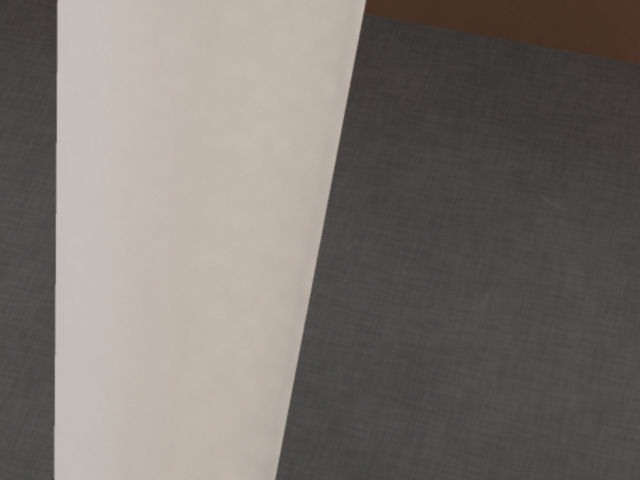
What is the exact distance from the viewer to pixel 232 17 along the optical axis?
0.404m

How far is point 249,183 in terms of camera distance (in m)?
0.453

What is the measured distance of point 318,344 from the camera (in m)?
0.960

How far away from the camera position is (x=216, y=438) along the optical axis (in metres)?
0.546

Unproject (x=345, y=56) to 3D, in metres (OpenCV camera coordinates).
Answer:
(0.007, -0.049, 0.447)

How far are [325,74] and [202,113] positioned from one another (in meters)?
0.035

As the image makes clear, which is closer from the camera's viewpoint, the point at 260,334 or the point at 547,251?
the point at 260,334

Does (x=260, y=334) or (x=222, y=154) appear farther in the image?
(x=260, y=334)

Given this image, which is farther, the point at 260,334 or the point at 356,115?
the point at 356,115

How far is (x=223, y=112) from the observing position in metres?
0.429

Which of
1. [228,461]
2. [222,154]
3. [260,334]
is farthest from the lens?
[228,461]

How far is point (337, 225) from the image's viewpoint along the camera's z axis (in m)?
1.004

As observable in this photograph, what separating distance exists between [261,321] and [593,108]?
57.8cm

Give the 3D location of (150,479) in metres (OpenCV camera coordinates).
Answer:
(-0.056, 0.079, 0.560)

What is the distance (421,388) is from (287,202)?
0.485 meters

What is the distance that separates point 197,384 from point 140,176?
93 millimetres

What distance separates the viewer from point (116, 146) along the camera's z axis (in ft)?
1.468

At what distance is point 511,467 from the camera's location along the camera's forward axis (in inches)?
35.89

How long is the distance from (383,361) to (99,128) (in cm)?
52.3

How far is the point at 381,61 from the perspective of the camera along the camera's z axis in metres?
1.072

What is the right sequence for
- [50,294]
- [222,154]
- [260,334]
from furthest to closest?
[50,294], [260,334], [222,154]

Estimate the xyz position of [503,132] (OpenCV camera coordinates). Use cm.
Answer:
(11.3, -6.6, 103.6)

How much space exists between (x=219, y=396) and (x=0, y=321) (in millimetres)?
476
